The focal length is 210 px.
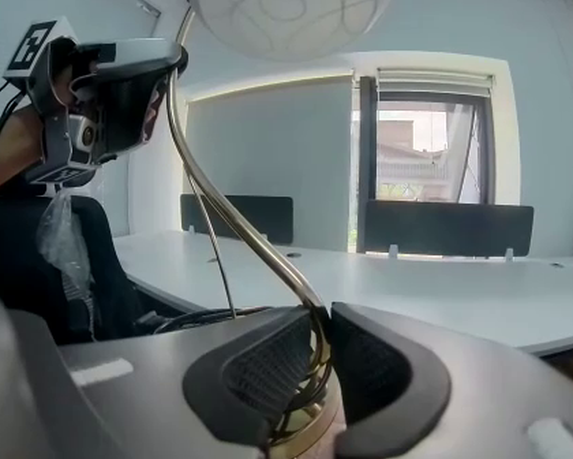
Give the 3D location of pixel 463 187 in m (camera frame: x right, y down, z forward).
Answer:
(1.187, -0.262, 1.056)

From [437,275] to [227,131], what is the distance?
138.4cm

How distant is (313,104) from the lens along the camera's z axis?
101.1cm

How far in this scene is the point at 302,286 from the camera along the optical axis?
4.11 inches

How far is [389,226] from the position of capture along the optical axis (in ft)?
2.58

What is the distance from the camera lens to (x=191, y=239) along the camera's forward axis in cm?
115.1

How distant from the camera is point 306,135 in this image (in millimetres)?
1055

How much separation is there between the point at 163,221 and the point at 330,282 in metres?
1.29

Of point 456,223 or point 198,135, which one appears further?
point 198,135

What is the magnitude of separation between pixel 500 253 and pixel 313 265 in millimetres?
816

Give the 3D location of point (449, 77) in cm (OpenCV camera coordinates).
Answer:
(84.5, -81.8, 70.3)

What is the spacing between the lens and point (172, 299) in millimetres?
548

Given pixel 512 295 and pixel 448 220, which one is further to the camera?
pixel 448 220

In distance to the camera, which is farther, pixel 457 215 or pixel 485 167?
pixel 485 167

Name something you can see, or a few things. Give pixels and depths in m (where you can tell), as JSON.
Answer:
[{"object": "window", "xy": [422, 152]}, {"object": "long white table", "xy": [468, 280], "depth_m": 0.508}]

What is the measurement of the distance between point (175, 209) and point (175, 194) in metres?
0.11

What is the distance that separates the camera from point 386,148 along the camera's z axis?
107.8 cm

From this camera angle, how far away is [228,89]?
47.58 inches
